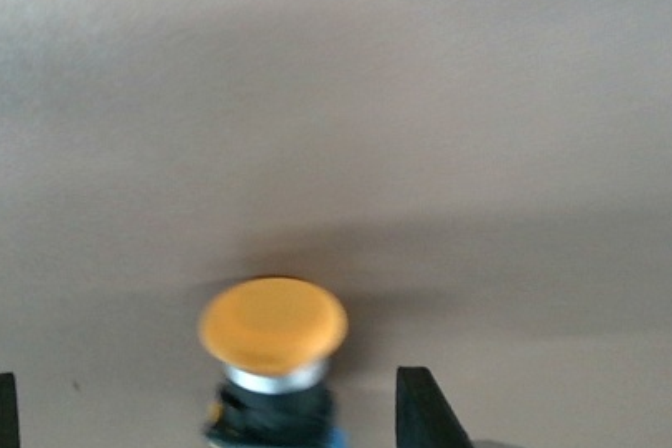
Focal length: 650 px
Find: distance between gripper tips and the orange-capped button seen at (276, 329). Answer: Close to 2.3 centimetres.
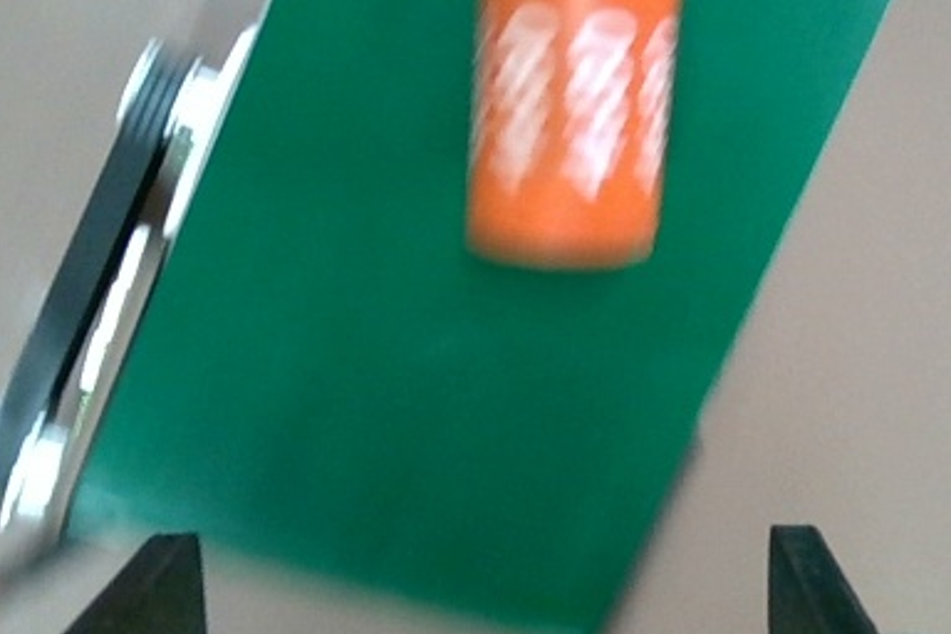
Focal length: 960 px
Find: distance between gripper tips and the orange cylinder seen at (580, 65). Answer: Close to 11.2 centimetres.
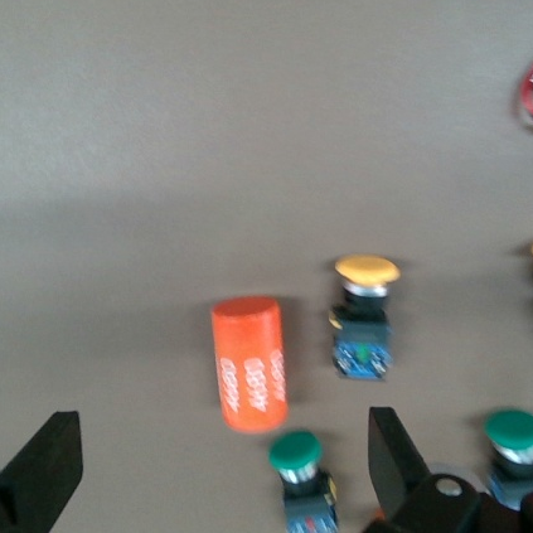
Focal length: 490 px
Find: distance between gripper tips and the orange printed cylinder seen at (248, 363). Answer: Close to 15.6 centimetres.
